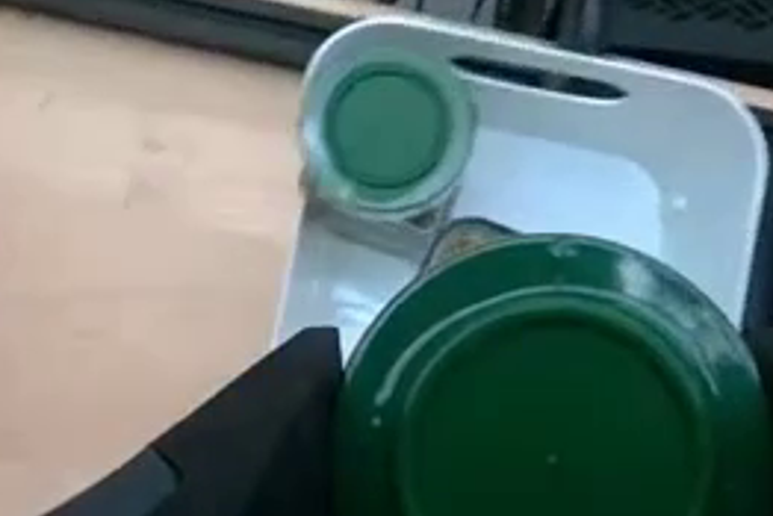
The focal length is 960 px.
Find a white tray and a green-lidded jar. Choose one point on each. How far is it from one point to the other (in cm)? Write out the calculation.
White tray: at (632, 169), depth ~ 35.7 cm
Green-lidded jar: at (387, 113), depth ~ 25.0 cm
Gap across the image ~ 8.4 cm
Depth gap = 35.7 - 25.0 = 10.7 cm
Distance = sqrt(gap across the image**2 + depth gap**2) = sqrt(8.4**2 + 10.7**2) = 13.6 cm
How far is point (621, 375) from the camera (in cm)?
9.3
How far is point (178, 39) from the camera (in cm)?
35.4
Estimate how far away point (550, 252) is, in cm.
9.7
